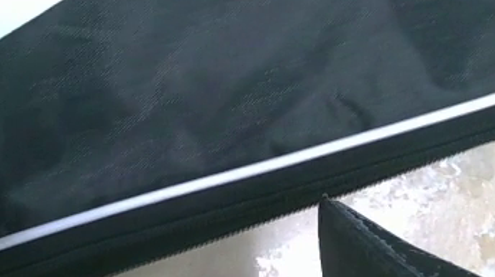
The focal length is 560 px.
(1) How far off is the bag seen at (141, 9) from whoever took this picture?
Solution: 0.165 metres
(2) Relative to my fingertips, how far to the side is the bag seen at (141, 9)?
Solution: left 0.003 metres
